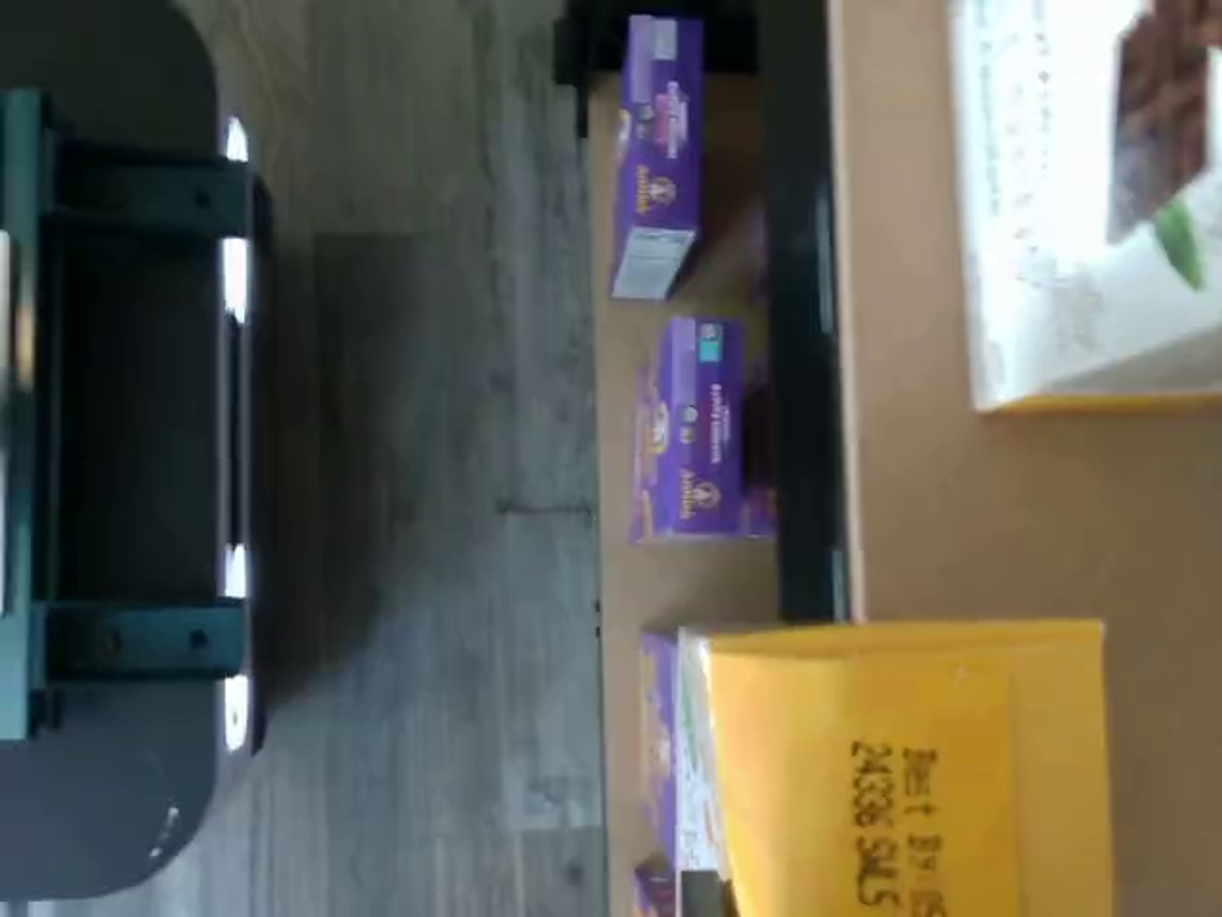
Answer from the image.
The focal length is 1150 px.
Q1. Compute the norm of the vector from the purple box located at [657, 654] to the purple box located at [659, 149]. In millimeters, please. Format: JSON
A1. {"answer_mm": 337}

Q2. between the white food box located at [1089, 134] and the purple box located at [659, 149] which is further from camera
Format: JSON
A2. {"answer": "purple box"}

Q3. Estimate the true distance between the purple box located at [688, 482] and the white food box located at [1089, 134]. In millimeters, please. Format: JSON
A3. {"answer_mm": 516}

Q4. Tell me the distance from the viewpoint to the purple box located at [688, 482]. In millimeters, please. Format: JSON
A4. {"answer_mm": 725}

